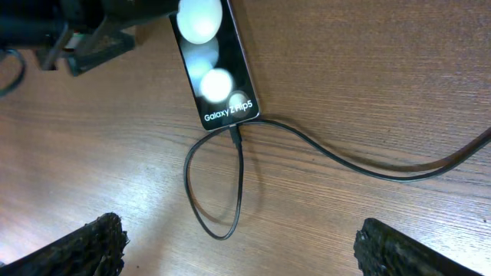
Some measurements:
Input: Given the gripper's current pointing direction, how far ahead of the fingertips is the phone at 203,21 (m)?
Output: 0.21
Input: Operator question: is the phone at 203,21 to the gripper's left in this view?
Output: yes
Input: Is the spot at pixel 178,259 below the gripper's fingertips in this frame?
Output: yes
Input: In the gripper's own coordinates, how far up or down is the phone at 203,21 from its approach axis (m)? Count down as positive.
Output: -0.07
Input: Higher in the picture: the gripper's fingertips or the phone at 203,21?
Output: the phone at 203,21
